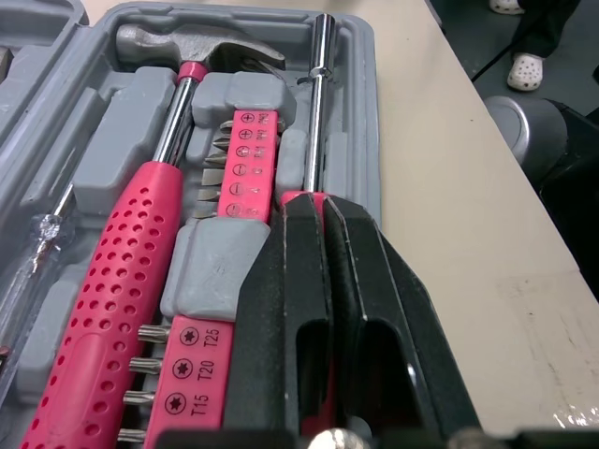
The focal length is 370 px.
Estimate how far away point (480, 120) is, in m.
0.15
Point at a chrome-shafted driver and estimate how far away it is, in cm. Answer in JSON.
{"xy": [316, 104], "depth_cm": 13.2}
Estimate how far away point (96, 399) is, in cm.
8.1
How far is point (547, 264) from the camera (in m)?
0.11
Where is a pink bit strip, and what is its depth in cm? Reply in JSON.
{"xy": [251, 159], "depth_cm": 11.6}
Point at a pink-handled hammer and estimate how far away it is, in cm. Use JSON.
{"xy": [111, 272], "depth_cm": 9.5}
